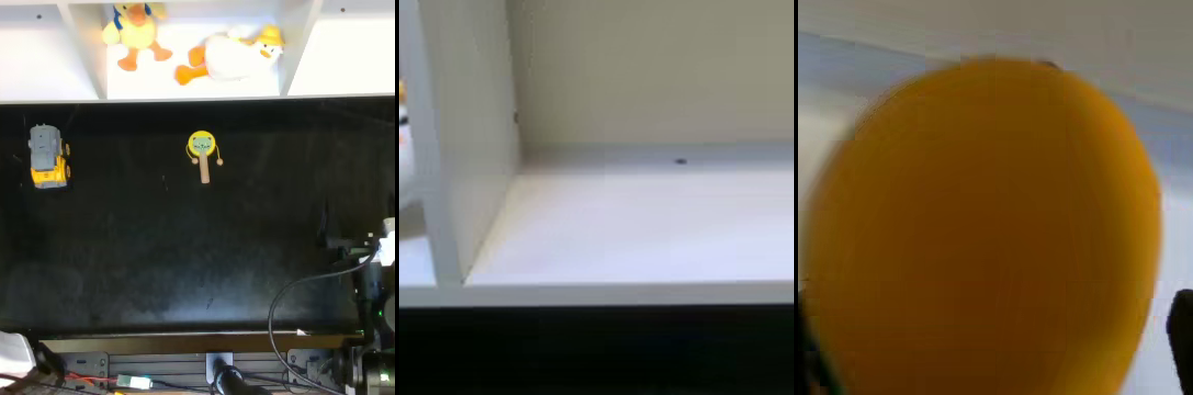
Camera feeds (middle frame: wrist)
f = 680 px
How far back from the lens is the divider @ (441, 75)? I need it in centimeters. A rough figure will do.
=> The divider @ (441, 75) sits about 30 centimeters away.
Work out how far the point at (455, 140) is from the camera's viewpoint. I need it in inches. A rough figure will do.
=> That's 12 inches.
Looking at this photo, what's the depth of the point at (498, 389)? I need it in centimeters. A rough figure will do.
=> Roughly 37 centimeters from the viewpoint.
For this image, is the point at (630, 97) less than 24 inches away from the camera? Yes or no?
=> Yes.
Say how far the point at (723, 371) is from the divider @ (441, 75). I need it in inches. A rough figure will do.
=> Approximately 9 inches.
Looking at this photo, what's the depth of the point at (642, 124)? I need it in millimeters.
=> It's about 468 millimeters away.
